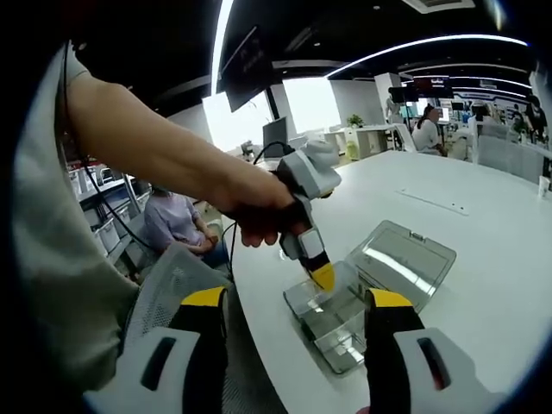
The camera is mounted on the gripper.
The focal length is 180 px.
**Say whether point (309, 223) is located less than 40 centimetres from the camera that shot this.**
Yes.

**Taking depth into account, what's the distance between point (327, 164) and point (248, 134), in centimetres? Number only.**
412.2

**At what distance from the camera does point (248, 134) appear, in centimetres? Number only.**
384.2

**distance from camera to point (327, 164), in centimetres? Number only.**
21.4

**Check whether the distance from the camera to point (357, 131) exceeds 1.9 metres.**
Yes.

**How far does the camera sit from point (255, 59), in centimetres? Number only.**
64.1

